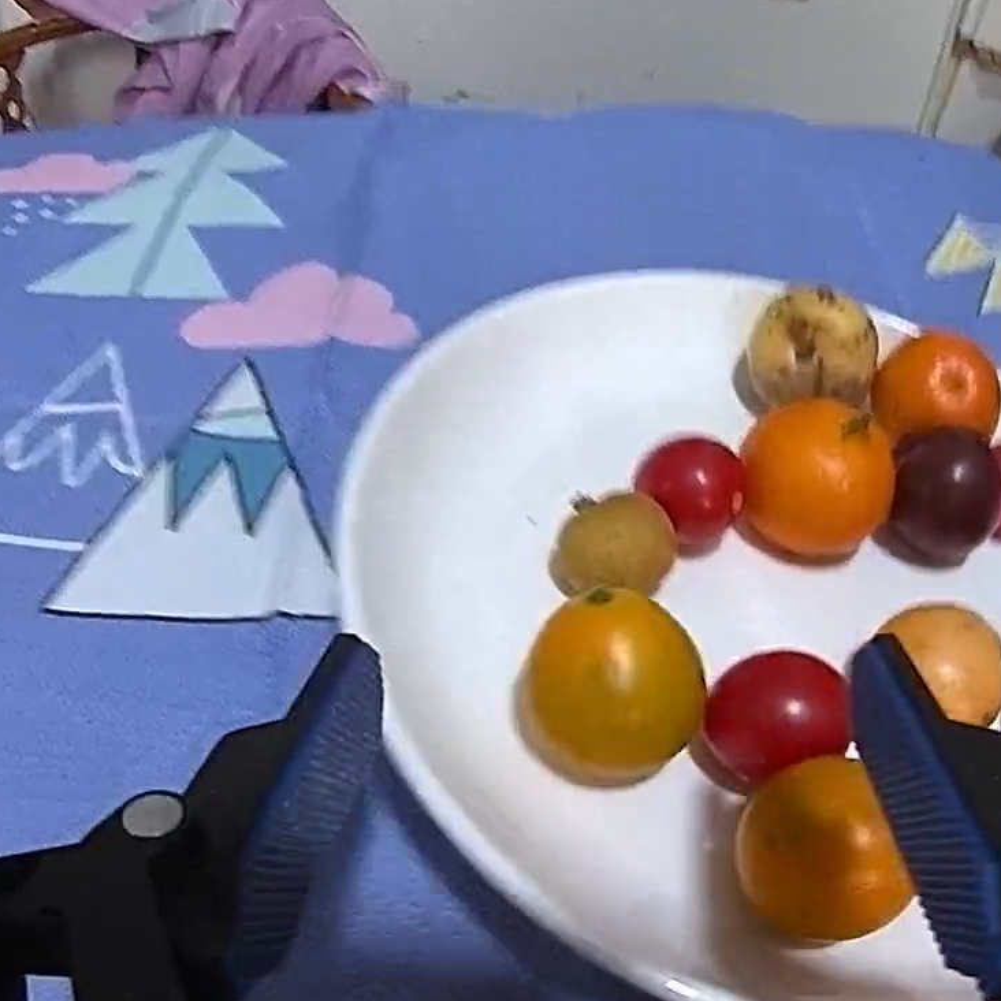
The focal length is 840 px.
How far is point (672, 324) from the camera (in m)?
0.290
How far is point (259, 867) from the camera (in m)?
0.068
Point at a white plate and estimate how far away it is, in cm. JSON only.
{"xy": [539, 405], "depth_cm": 25.5}
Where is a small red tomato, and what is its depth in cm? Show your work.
Pixel: (691, 479)
Edge pixels: (665, 443), (728, 528)
Span in pixels = √((728 − 665)² + (528 − 443)²) = 106 px
Real span ≈ 2.8 cm
Distance from the camera = focal length × real span ÷ span in pixels = 840 × 2.8 ÷ 106 = 22.2 cm
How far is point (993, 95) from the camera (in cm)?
133.8
